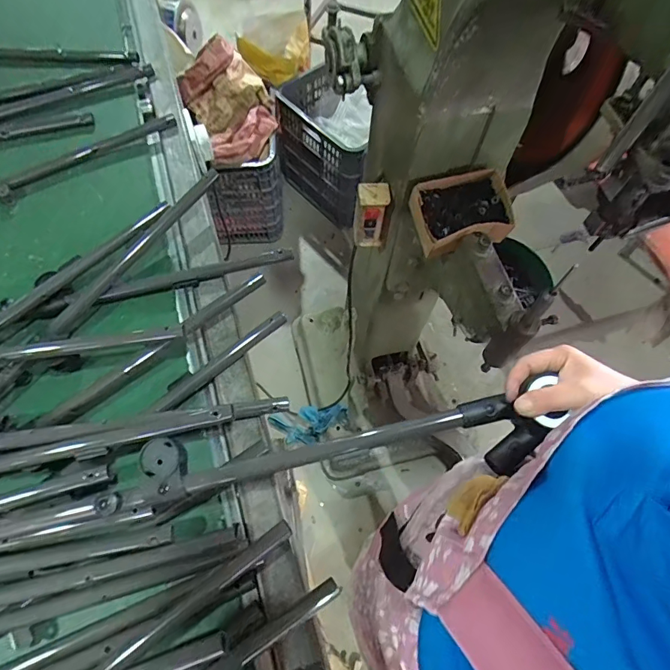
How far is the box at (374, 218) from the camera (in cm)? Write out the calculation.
Opposite edges: (375, 182), (367, 247)
Actual size ≈ 11.1 cm
Apparent size = √((375 - 367)² + (247 - 182)²) = 65 px
Focal length ≈ 440 px
Depth = focal length × actual size / apparent size = 440 × 11.1 / 65 = 75.1 cm
